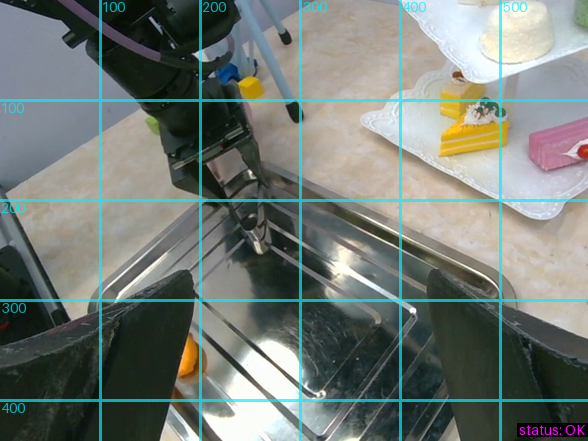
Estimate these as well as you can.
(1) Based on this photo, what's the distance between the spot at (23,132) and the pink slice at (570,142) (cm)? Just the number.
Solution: 76.6
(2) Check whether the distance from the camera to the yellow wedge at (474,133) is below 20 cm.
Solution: Nope
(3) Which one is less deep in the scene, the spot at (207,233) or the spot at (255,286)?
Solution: spot at (255,286)
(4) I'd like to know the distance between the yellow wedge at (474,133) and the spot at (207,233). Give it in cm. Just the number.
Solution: 31.1
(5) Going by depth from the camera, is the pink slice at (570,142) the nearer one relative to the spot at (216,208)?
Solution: Yep
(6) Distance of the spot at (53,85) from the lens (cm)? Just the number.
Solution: 66.2
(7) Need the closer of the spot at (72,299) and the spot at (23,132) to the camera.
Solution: spot at (72,299)
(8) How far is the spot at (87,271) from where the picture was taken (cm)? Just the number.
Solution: 47.0
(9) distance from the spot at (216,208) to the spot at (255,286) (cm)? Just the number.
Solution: 12.8
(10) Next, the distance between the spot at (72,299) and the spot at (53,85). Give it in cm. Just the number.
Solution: 40.0
